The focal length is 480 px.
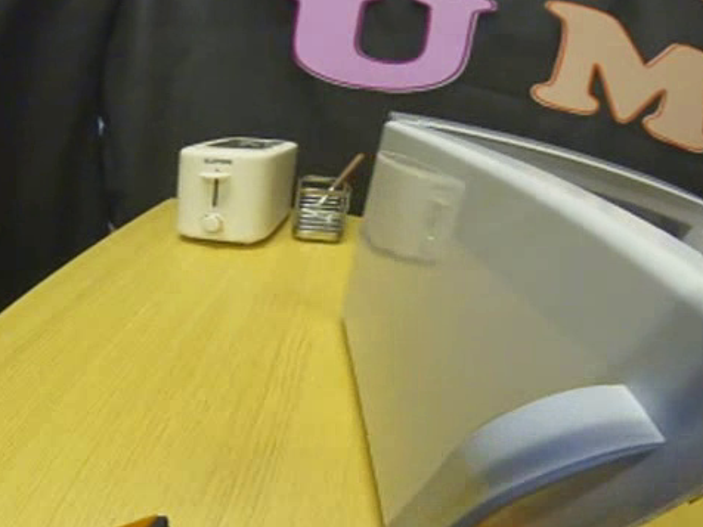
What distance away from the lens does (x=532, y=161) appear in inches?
14.19

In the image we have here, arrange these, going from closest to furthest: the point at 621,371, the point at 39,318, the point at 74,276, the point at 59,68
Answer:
1. the point at 621,371
2. the point at 39,318
3. the point at 74,276
4. the point at 59,68

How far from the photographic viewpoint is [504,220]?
0.185 metres

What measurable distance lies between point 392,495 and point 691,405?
0.711 feet

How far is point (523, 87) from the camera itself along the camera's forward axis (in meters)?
0.683

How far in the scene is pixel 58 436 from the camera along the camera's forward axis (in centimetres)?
26.7

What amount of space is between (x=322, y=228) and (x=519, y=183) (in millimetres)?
537

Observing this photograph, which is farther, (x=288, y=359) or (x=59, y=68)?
(x=59, y=68)

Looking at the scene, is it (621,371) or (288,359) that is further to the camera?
(288,359)

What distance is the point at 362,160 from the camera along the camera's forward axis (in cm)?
80.3

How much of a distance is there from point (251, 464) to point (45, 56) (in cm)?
73.2

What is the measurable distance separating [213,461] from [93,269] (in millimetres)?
359

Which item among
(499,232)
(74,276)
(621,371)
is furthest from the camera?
(74,276)

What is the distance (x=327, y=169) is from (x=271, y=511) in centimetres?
67.4

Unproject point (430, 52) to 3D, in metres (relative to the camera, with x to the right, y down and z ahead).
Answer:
(0.132, -0.391, 0.685)

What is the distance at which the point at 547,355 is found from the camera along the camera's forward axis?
0.461ft

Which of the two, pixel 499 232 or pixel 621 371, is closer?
pixel 621 371

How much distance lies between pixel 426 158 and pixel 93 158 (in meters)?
0.747

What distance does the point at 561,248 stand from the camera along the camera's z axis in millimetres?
143

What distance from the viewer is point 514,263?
6.77 inches

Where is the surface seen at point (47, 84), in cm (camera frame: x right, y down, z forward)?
(-45.8, -35.9, 59.6)

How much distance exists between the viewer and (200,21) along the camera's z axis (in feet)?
2.274

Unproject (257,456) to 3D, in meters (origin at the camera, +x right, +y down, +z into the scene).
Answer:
(-0.064, 0.150, 0.293)
